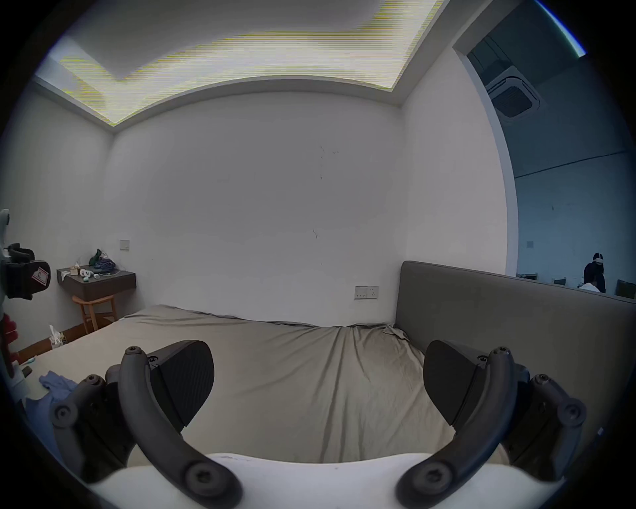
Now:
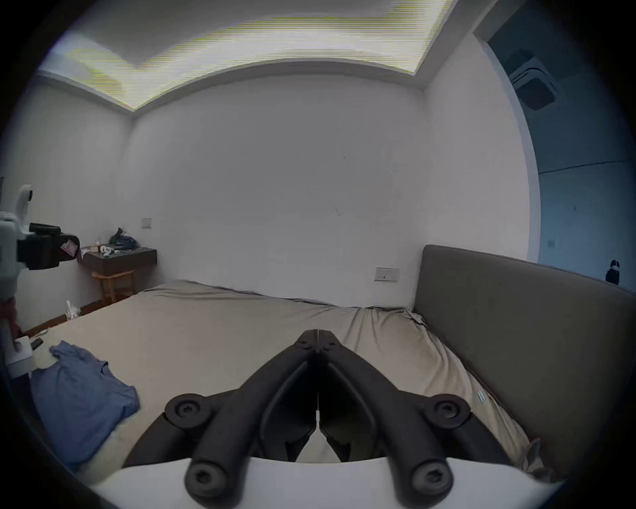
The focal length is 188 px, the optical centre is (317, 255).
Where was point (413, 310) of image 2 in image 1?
[395, 326]
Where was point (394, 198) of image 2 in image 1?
[370, 217]
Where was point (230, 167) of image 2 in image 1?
[206, 189]
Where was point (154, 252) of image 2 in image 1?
[133, 275]
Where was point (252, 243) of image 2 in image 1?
[230, 267]
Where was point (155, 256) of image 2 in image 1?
[134, 280]
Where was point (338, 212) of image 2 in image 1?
[314, 233]
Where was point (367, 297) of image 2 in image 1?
[348, 316]
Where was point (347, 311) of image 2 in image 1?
[329, 331]
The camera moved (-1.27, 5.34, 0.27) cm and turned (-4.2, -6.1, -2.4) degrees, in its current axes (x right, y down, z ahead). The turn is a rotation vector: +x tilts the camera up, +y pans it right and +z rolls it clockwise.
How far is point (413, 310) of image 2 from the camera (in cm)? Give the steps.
Match in image 1: (395, 326)
Lens distortion: too large to triangulate
Estimated depth ~ 123.6 cm
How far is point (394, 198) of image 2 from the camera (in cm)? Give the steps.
Match in image 1: (370, 217)
Lens distortion: small
Without the rotation = (370, 217) rotated by (4.2, 6.1, 2.4) degrees = (395, 204)
Disparity in y = 204 - 198 = 6 px, too small to triangulate
Estimated depth ~ 121.1 cm
